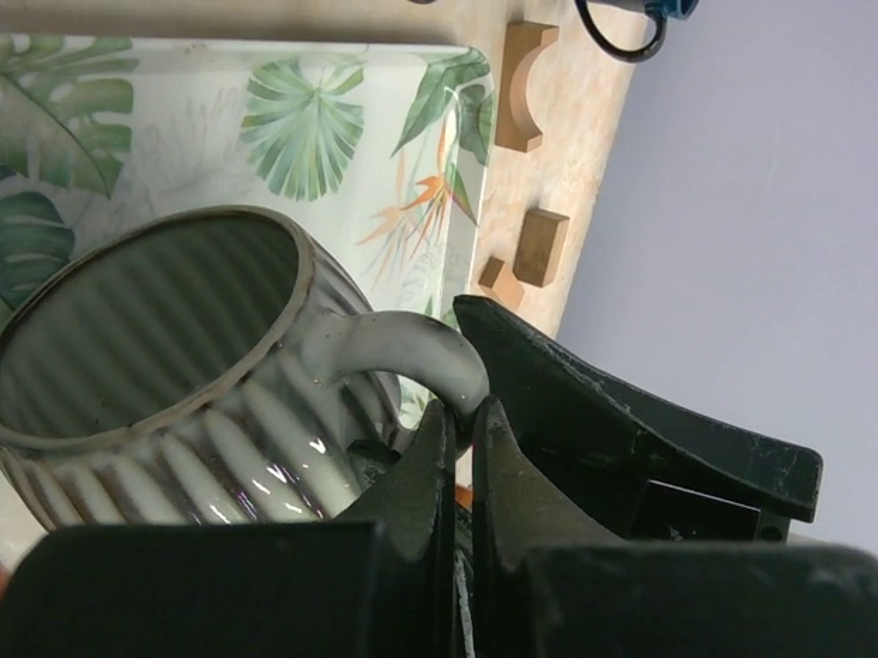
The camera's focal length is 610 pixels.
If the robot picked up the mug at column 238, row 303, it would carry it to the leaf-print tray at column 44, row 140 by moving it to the left in the frame.
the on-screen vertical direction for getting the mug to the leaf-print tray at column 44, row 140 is up
